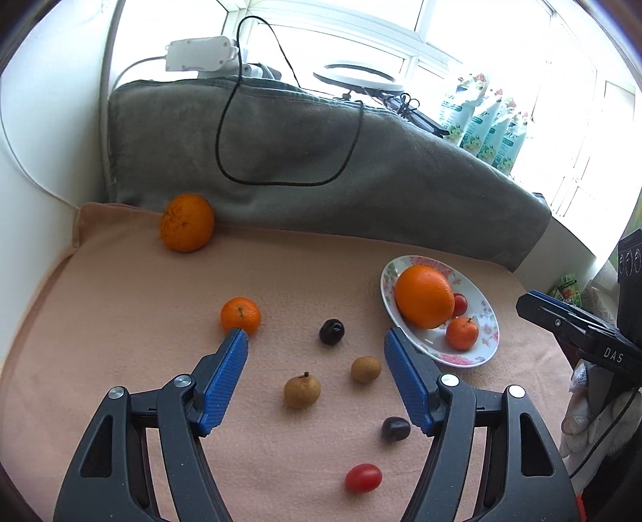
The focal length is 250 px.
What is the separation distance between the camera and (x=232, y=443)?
137 mm

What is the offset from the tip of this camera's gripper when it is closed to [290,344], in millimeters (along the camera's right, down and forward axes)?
(-24, 37, 89)

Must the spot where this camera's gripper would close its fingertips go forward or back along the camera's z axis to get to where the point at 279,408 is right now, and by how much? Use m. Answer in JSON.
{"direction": "forward", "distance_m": 0.040}

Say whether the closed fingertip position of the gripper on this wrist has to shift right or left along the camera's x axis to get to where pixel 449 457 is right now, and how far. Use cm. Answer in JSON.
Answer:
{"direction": "right", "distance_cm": 3.3}

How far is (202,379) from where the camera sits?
7.4 cm

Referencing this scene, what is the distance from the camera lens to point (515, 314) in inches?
13.33

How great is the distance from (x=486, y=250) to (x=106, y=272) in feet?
2.043

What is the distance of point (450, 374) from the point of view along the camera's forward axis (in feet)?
0.239

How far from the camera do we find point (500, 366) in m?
0.243

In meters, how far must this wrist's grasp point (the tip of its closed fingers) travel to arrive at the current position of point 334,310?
0.135

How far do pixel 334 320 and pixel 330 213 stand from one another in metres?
0.144

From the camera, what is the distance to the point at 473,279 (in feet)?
1.230

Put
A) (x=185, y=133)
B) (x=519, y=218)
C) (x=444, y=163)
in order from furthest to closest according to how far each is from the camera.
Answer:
1. (x=519, y=218)
2. (x=444, y=163)
3. (x=185, y=133)

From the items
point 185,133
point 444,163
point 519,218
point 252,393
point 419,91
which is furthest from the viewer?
point 419,91

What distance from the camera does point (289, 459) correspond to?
13.8 centimetres

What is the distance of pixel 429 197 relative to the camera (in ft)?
1.036

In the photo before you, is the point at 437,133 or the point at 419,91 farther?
the point at 419,91

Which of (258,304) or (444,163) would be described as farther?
(444,163)

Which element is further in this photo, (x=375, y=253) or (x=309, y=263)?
(x=375, y=253)

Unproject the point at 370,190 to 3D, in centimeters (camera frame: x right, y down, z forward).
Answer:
(6.8, -9.6, 29.3)

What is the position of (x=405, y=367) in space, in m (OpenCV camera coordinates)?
(0.033, 0.038, 0.083)

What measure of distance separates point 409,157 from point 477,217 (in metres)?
0.186

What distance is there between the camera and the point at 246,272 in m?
0.275

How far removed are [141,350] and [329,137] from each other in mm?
295

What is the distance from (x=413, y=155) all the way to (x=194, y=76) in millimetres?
310

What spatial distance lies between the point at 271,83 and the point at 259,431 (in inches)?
12.80

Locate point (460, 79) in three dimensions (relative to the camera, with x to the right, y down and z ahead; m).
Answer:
(0.325, -0.423, 0.364)
